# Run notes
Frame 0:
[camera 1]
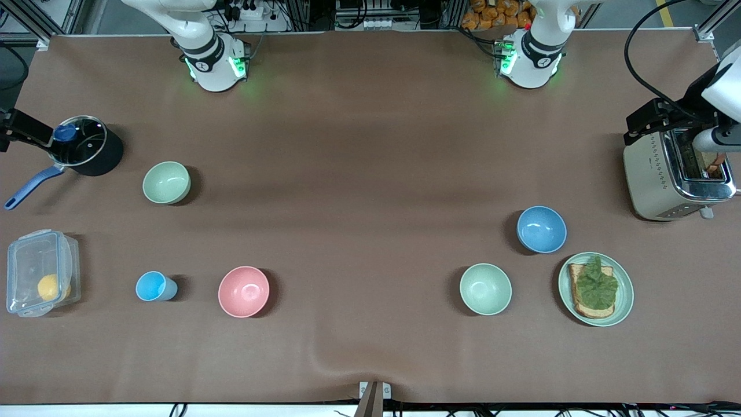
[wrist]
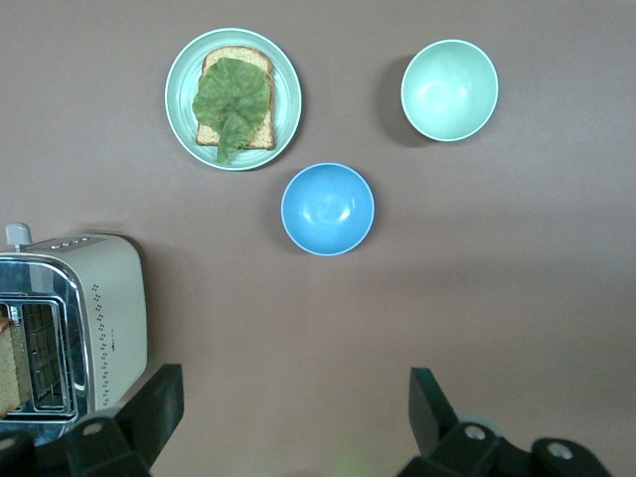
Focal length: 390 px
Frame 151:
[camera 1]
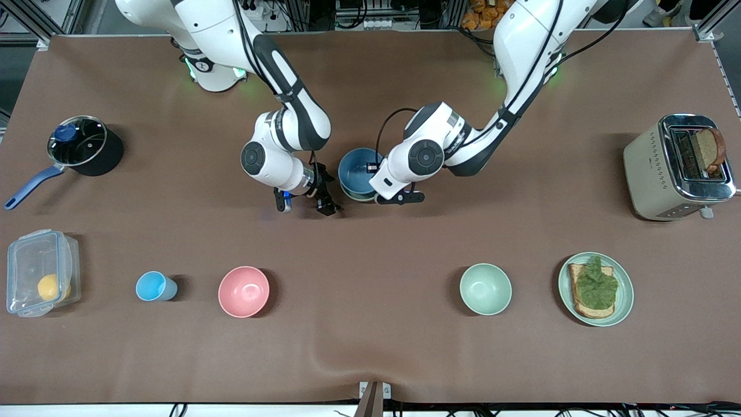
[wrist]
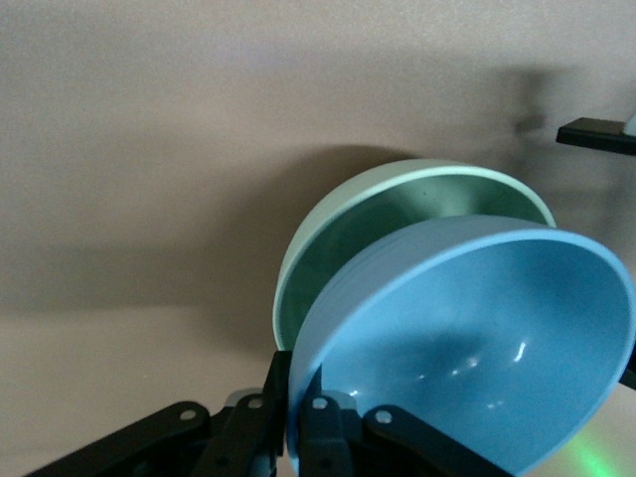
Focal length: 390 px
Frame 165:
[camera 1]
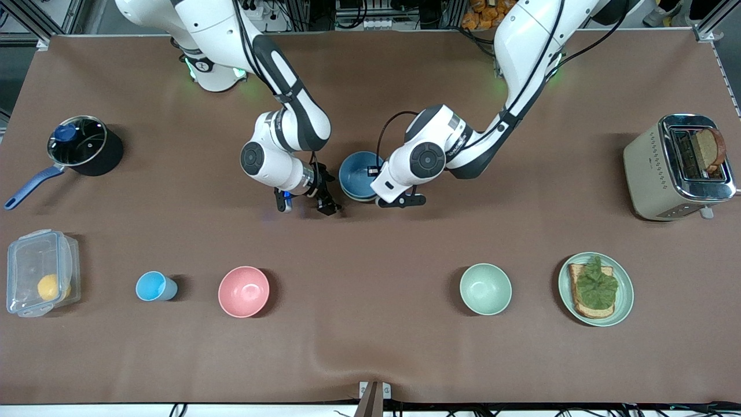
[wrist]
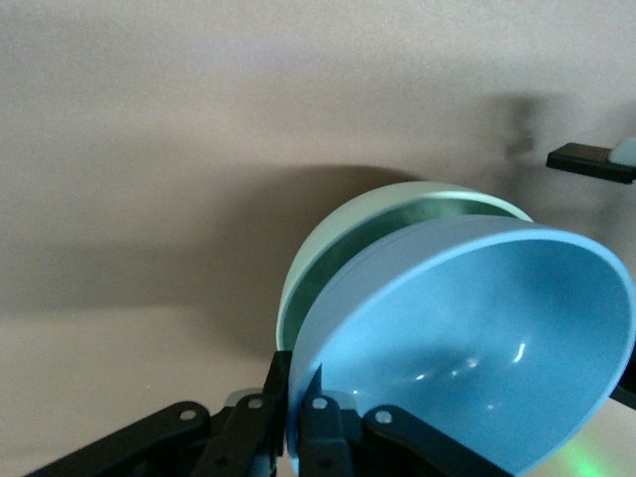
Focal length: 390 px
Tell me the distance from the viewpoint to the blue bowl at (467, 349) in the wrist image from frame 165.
Roughly 18.4 cm from the viewpoint.
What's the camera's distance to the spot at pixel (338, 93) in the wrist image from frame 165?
Roughly 17.2 cm.
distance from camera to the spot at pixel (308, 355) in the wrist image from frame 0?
Maybe 65.4 cm.
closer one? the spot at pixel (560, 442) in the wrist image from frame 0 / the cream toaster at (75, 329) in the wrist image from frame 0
Looks like the spot at pixel (560, 442) in the wrist image from frame 0.
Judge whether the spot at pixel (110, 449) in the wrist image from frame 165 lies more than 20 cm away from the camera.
no
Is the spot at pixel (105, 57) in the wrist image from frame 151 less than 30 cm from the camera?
yes
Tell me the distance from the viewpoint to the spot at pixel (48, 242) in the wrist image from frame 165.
18.3 cm.
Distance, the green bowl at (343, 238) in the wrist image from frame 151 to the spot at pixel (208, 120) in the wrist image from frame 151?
8.3 cm or so.
